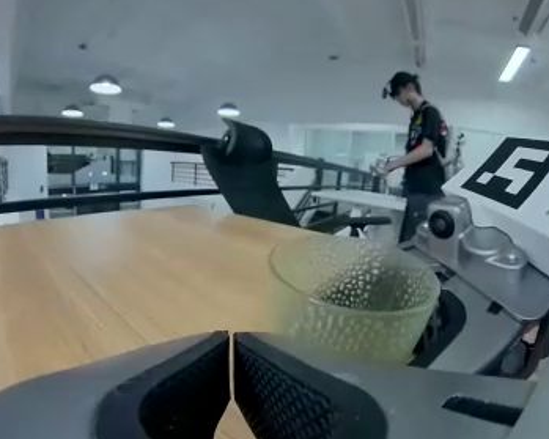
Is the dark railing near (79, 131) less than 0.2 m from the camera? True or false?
False
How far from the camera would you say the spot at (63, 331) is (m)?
~0.14 m
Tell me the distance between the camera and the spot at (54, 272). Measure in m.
~0.21 m
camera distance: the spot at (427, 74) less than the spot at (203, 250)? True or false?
False
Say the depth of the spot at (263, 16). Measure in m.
~2.98 m
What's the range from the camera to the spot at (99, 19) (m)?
~2.28 m
